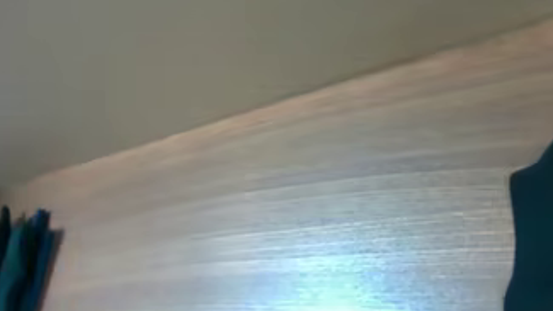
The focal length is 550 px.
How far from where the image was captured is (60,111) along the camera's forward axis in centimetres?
67.9

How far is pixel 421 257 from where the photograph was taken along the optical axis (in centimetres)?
39.5

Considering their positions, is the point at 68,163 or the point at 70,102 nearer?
the point at 70,102

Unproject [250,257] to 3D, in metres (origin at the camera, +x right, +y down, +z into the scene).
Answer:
(-0.022, 0.095, 0.527)

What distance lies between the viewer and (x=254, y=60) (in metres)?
0.504

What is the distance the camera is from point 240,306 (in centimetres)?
51.4

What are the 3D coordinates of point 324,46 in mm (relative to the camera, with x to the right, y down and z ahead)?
(42, -93, 468)

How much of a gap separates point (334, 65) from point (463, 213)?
18.5 centimetres

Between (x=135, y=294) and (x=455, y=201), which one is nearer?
(x=455, y=201)

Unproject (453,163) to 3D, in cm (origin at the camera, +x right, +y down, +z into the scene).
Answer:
(13.3, 0.6, 40.0)

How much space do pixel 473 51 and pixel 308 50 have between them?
0.456ft

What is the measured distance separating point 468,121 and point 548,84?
0.064 meters

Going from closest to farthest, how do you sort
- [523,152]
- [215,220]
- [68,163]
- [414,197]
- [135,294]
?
[523,152]
[414,197]
[215,220]
[135,294]
[68,163]

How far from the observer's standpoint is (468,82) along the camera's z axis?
1.361 ft

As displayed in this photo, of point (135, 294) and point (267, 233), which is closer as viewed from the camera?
point (267, 233)

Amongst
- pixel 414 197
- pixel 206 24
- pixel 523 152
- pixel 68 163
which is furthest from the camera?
pixel 68 163

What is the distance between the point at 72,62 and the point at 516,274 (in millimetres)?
442

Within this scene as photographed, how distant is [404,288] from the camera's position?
0.396 m

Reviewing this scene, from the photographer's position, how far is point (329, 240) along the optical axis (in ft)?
1.521

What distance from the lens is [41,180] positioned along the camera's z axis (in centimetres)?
95.1

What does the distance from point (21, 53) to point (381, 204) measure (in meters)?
0.370

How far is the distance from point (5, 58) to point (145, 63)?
0.140m

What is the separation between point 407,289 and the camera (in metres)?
0.395
